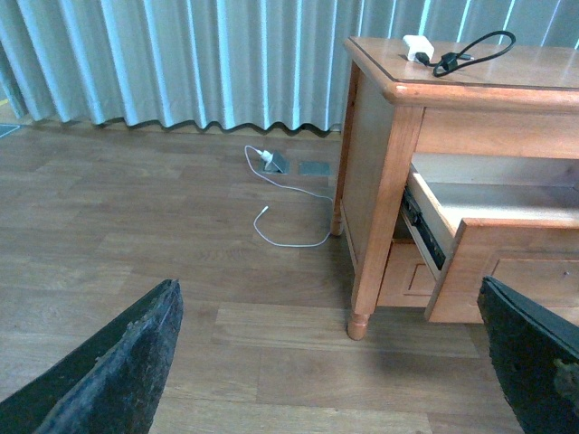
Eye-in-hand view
* **the point at (406, 183) camera depth:** 1.7 ft.
* **depth to the floor at (182, 227):** 3.5 ft.
* **the point at (213, 382) range from camera:** 2.1 ft.
